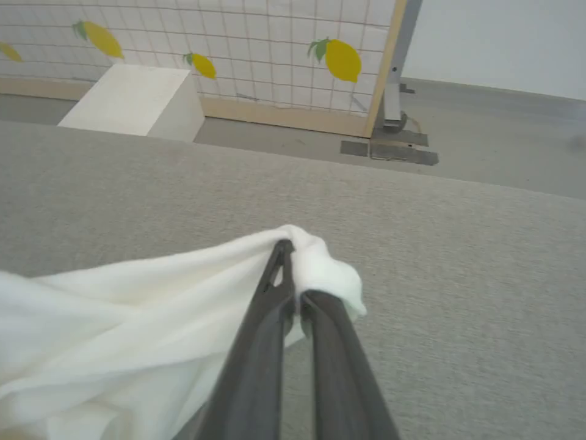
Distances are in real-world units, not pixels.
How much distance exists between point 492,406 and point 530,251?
0.123 metres

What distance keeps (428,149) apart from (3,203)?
2.740 feet

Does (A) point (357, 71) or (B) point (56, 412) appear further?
(A) point (357, 71)

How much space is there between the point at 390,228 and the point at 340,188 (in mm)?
57

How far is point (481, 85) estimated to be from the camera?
0.832 metres

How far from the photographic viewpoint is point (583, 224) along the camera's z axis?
25.0 centimetres

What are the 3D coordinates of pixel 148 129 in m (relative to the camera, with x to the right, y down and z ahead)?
(-0.302, -0.190, 0.623)

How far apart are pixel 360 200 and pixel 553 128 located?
0.929m

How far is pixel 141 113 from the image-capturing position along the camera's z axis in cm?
65.7

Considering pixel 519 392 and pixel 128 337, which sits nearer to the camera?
pixel 128 337

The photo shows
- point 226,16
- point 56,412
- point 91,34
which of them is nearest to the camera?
point 56,412

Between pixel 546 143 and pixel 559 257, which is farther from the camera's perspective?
pixel 546 143

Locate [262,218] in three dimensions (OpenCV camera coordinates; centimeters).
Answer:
(-2.4, -0.1, 23.7)

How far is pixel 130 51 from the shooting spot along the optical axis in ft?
2.414

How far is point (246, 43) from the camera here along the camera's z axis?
665 millimetres

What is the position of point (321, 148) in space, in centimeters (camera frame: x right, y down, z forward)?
(7.7, -19.0, 80.5)

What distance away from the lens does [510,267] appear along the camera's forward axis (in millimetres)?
220

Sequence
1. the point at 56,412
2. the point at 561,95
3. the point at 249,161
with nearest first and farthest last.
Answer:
the point at 56,412
the point at 249,161
the point at 561,95

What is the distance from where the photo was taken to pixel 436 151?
0.795 metres

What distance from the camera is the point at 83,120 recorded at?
25.69 inches

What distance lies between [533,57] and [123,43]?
40.34 inches

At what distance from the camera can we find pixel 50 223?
228 mm

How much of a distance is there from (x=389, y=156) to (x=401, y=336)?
667 mm
